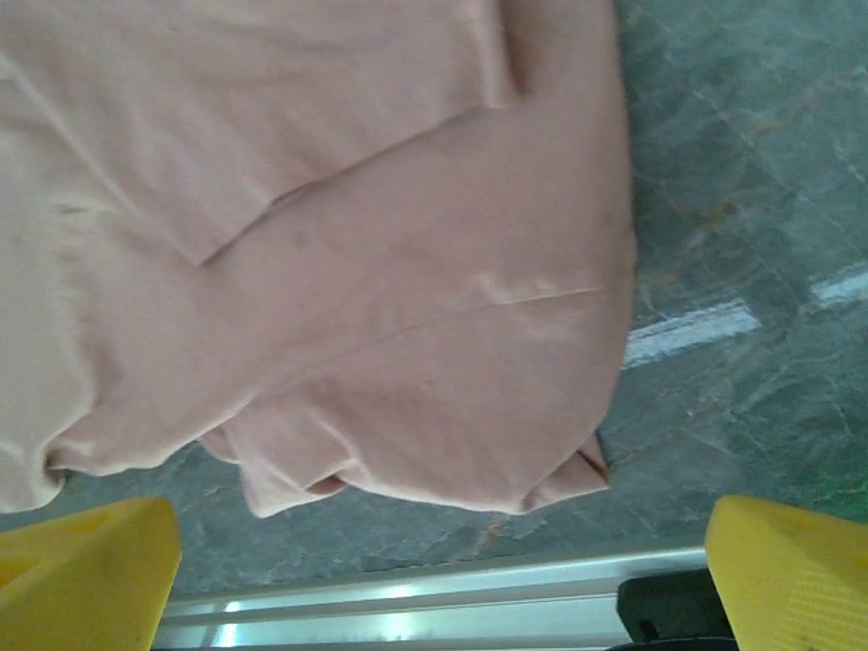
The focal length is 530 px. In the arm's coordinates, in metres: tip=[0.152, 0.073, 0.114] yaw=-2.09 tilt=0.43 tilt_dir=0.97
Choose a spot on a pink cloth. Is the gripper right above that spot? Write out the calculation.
Pink cloth: at (408, 335)
Where the gripper would land: (548, 343)
Error right in the picture ≈ -0.050 m
Error up in the picture ≈ -0.010 m
Picture right, in the arm's axes = (cos(yaw), sin(yaw)) = (cos(-2.09), sin(-2.09)) = (-0.496, -0.868)
Picture up, in the arm's axes = (-sin(yaw), cos(yaw)) = (0.868, -0.496)
Move = error right · picture right + error up · picture up = -0.050 · (-0.496, -0.868) + (-0.010) · (0.868, -0.496) = (0.016, 0.048) m
New position = tip + move = (0.152, 0.073) + (0.016, 0.048) = (0.168, 0.121) m
Distance to move = √(0.016² + 0.048²) = 0.051 m
Lined up (within 0.02 m)? 0.051 ≥ 0.02, so no
